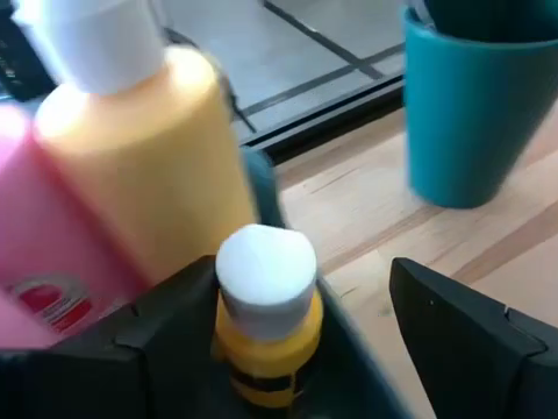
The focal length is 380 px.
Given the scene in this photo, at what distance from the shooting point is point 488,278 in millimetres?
196

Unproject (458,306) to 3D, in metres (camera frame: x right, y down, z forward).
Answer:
(0.034, 0.019, 0.073)

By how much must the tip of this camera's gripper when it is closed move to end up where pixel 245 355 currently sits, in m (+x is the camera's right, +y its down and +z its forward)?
(-0.016, 0.020, -0.006)

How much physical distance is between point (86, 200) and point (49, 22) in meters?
0.043

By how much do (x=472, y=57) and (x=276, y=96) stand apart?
1.831 meters

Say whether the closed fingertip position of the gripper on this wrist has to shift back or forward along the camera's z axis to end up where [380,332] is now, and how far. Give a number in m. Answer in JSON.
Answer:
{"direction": "forward", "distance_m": 0.076}

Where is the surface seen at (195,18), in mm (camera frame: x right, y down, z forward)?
(-607, -1392, 2722)

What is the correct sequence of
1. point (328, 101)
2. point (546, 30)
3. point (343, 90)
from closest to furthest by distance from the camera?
point (546, 30) < point (328, 101) < point (343, 90)

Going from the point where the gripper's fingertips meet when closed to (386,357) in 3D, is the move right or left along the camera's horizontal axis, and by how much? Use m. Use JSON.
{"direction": "right", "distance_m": 0.043}

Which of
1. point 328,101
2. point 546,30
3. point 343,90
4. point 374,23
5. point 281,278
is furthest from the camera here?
point 374,23

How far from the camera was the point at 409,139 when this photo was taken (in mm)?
220

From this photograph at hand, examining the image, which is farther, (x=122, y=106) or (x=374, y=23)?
(x=374, y=23)

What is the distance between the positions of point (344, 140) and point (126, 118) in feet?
0.723

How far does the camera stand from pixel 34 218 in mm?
90

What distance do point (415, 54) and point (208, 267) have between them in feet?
0.459

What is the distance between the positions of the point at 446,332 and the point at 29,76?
2.789 metres

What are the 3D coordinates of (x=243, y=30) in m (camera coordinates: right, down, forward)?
(-0.235, -1.173, 2.469)

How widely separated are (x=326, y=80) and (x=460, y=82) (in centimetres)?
187.8

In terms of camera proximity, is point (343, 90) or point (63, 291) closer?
point (63, 291)

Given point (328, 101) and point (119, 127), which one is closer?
point (119, 127)

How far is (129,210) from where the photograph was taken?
0.096m

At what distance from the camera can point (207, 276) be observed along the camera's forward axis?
0.090 meters

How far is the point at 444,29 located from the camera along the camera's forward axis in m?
0.202

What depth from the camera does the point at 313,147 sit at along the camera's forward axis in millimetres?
283

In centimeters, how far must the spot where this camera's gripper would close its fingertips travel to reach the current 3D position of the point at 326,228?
12.5

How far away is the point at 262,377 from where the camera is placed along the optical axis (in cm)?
10.9

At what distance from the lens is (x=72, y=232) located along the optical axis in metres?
0.102
